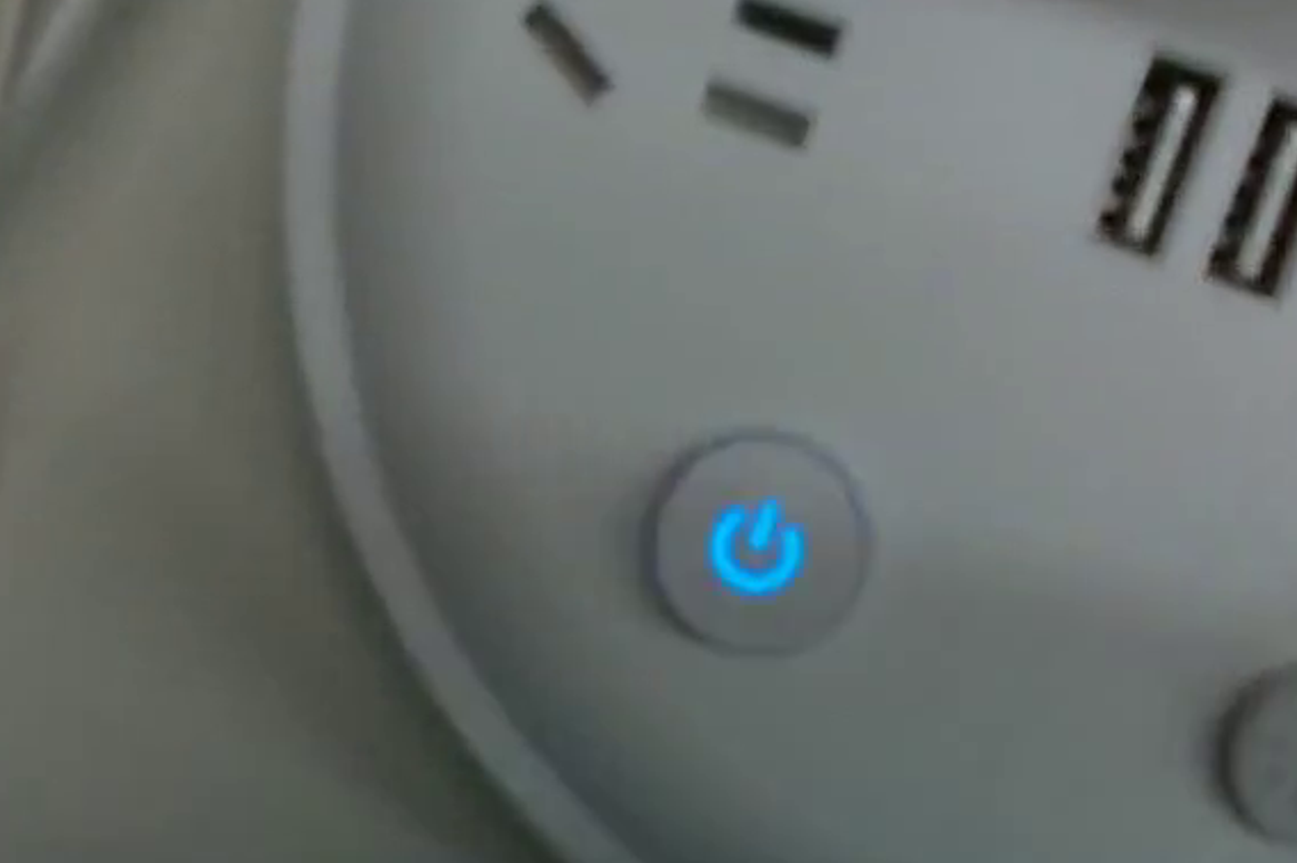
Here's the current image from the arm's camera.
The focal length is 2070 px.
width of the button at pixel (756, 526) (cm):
1.5
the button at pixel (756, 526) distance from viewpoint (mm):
144
